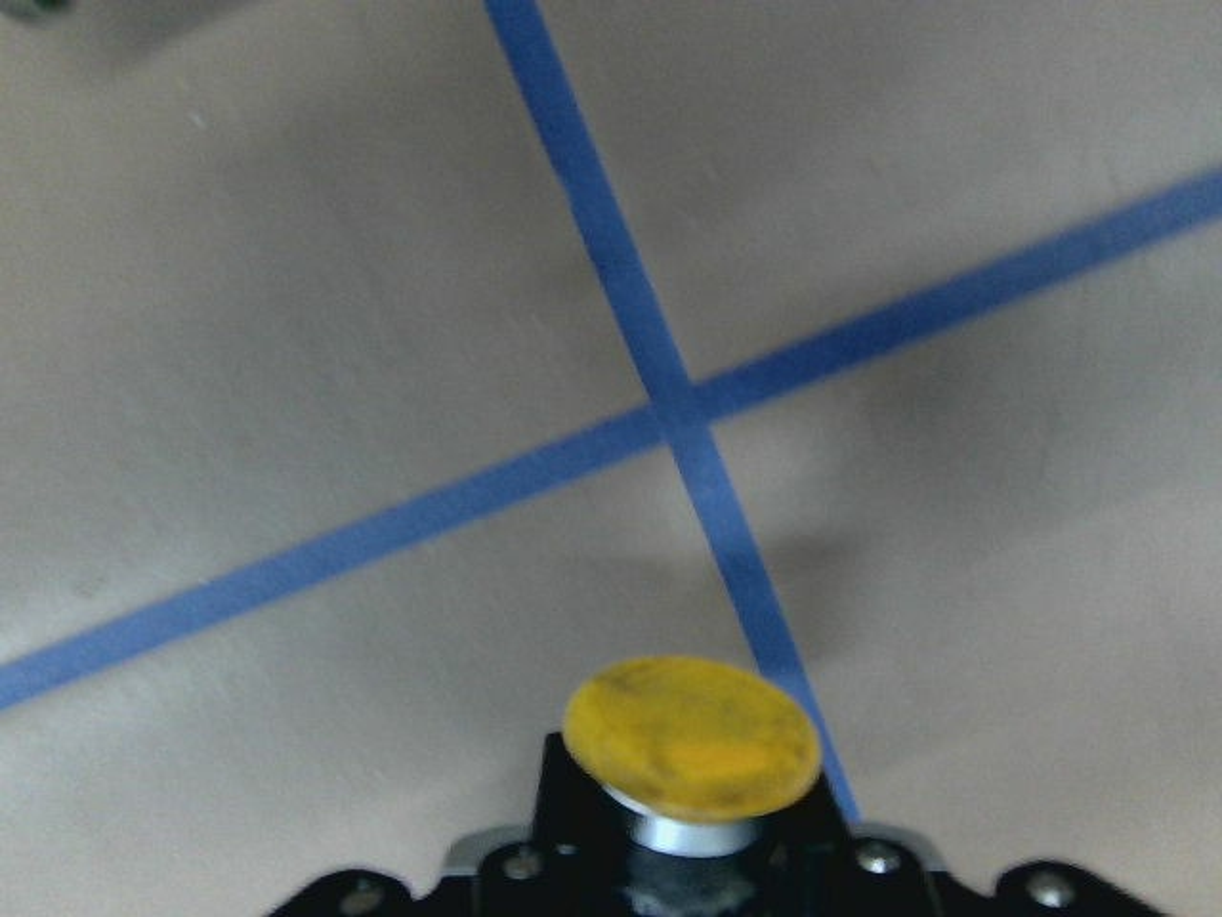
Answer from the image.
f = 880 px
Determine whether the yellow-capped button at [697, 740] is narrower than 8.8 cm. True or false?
true
